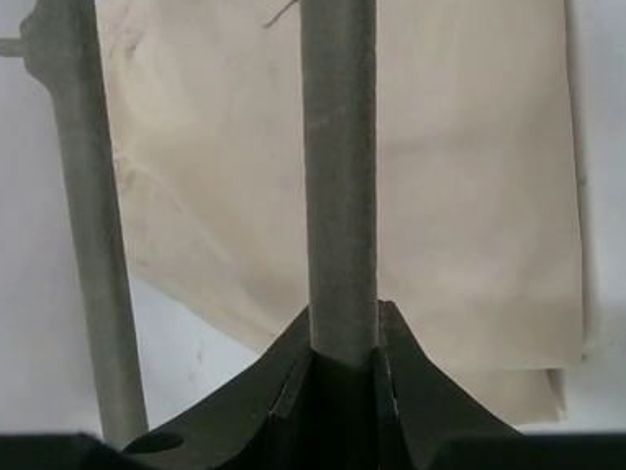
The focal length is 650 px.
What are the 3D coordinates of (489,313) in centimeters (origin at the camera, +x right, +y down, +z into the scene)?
(6.5, 2.9, 23.5)

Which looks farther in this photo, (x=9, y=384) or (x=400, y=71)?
(x=9, y=384)

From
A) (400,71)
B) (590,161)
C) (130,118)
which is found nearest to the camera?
(590,161)

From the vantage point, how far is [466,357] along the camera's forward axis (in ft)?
0.78

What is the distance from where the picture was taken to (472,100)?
0.742ft

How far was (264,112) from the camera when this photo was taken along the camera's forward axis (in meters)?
0.34

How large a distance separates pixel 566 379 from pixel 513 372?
0.02m

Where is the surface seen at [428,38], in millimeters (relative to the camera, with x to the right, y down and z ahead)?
(42, -72, 232)

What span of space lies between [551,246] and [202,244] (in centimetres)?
22.5

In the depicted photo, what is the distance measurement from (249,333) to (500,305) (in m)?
0.18

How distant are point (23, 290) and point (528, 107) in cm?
72.6

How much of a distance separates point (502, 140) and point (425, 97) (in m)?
0.04

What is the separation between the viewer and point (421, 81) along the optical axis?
0.786 feet

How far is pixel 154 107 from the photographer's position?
440 mm

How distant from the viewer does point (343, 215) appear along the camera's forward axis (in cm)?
10.6

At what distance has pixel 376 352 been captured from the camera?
0.11 m

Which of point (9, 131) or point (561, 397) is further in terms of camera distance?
point (9, 131)

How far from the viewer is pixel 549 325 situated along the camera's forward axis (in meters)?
0.23

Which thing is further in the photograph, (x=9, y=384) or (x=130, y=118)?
(x=9, y=384)

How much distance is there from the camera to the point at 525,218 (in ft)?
0.74

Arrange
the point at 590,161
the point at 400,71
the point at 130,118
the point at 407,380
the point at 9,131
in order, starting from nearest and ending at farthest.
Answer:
the point at 407,380
the point at 590,161
the point at 400,71
the point at 130,118
the point at 9,131

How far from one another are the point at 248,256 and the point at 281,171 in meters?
0.05

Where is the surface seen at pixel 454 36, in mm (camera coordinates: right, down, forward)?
(50, -70, 223)
